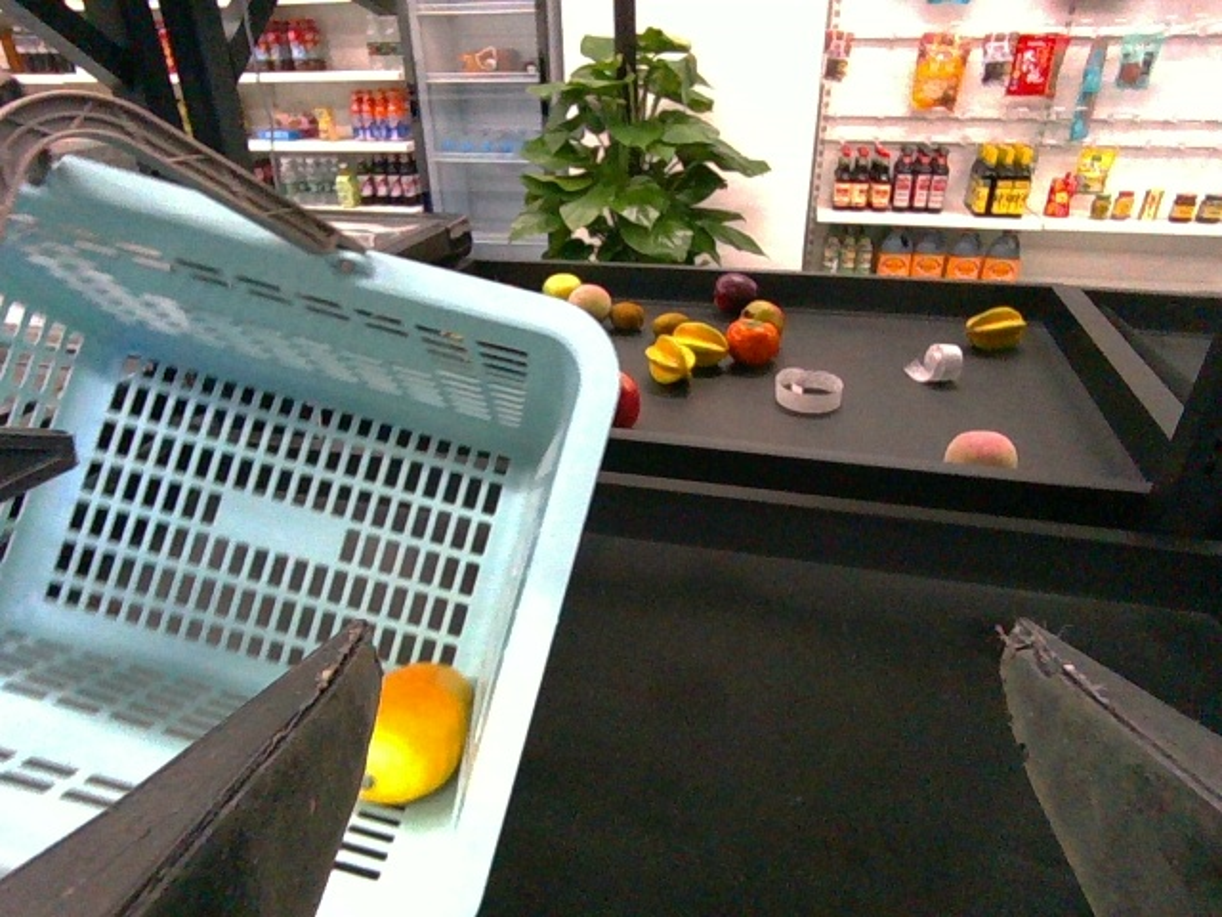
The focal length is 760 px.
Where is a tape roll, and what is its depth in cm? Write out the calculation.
Pixel: (806, 392)
Opposite edges: (774, 388), (841, 397)
Size in pixels = sqrt((841 - 774)**2 + (397 - 388)**2) = 68 px
True size ~ 10.0 cm
Distance from the camera = focal length * true size / size in pixels = 760 * 10.0 / 68 = 111.8 cm
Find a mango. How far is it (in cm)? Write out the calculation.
Pixel: (411, 730)
Opposite edges: (405, 804), (434, 664)
Size in pixels = sqrt((434 - 405)**2 + (804 - 664)**2) = 143 px
True size ~ 7.7 cm
Distance from the camera = focal length * true size / size in pixels = 760 * 7.7 / 143 = 40.9 cm
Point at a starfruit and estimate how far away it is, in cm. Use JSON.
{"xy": [993, 331], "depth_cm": 131.9}
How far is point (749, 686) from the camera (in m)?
0.65
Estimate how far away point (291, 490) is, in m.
0.50
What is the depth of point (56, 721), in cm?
40.0
